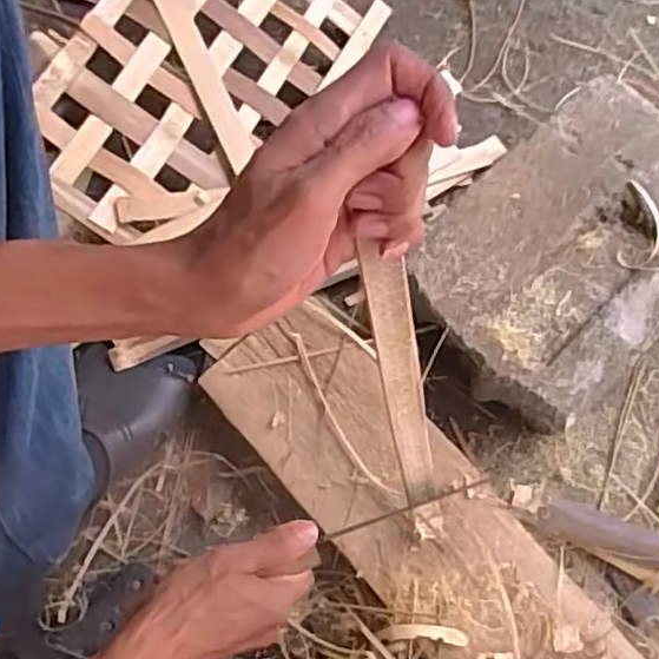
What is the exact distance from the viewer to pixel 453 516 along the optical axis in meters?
0.565

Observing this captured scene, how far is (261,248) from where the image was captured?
29.7 cm

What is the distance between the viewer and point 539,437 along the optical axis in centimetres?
65.7

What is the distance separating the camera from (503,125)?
2.607 ft

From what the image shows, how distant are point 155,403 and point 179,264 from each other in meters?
0.320

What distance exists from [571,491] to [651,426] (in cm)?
10.0

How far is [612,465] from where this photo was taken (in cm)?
65.4

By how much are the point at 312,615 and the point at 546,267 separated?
34.5 cm

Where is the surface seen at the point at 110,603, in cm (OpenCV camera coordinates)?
(-17.7, 22.3, 55.5)

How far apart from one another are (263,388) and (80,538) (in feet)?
0.655

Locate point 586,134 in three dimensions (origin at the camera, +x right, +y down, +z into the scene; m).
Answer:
(0.219, -0.159, 0.671)

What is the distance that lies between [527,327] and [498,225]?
90 millimetres

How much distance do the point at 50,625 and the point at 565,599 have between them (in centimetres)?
40.5

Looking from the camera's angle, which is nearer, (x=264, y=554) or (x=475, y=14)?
(x=264, y=554)

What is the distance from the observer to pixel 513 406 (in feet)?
2.177

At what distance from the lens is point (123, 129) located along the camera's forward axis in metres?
0.708

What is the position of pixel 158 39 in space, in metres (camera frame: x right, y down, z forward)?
(-0.163, -0.263, 0.730)

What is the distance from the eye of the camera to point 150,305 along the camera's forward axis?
1.017 feet

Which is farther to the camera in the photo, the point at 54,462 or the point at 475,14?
the point at 475,14

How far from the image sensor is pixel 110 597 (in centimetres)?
55.9
